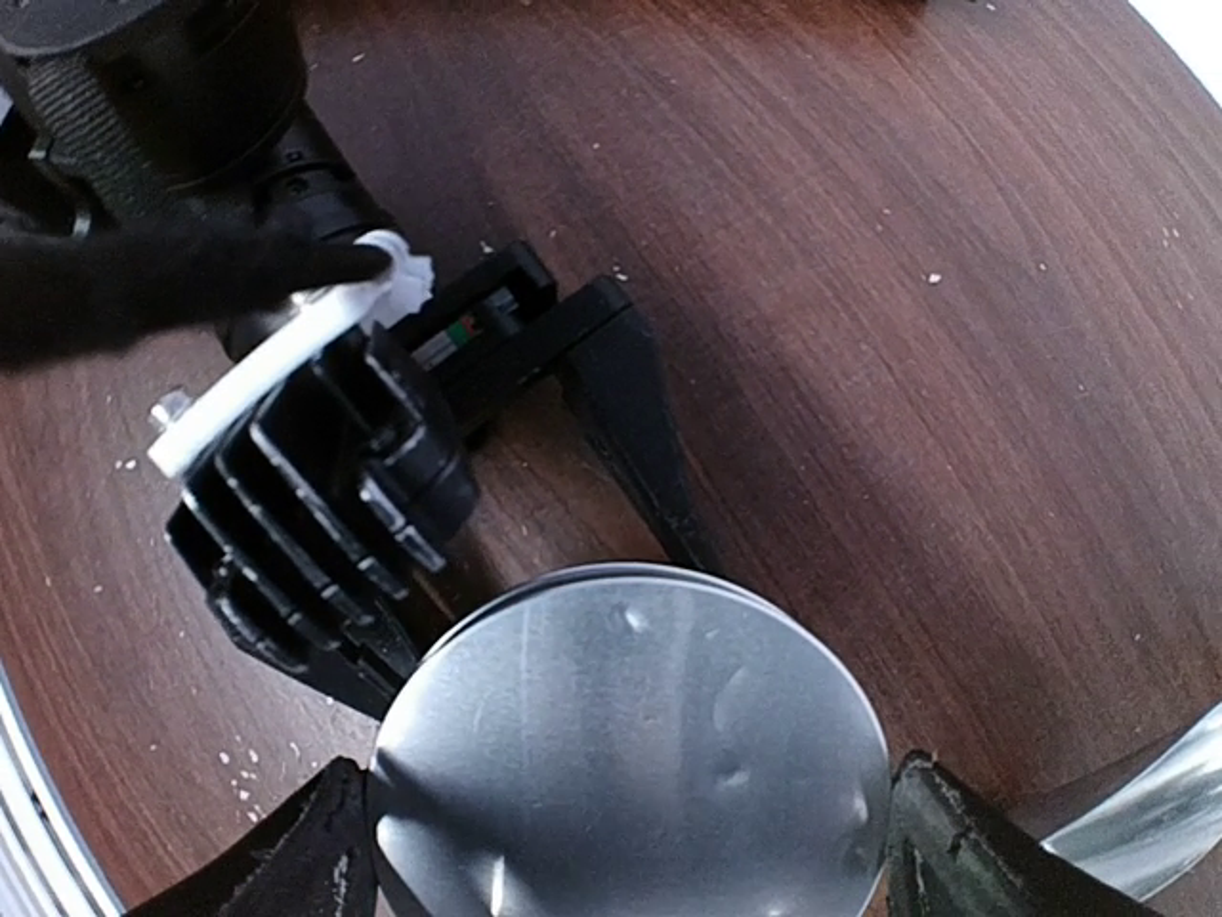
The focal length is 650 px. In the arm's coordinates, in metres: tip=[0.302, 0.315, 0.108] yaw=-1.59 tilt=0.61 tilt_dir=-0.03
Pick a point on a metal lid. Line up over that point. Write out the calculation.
Metal lid: at (631, 740)
Spot straight below the gripper: (631, 797)
Gap right in the image: about 0.000 m
Gap up in the image: about 0.010 m
Image right, in the arm's axes = (cos(yaw), sin(yaw)) = (cos(-1.59), sin(-1.59)) = (-0.019, -1.000)
Image up, in the arm's axes = (-sin(yaw), cos(yaw)) = (1.000, -0.019)
Move = gap right * image right + gap up * image up = 0.000 * (-0.019, -1.000) + 0.010 * (1.000, -0.019) = (0.010, 0.000) m
Target = tip + move = (0.302, 0.315) + (0.010, 0.000) = (0.312, 0.315) m
Length of the move = sqrt(0.010^2 + 0.000^2) = 0.010 m
Lined up before moving (within 0.02 m)? 0.010 < 0.02, so yes
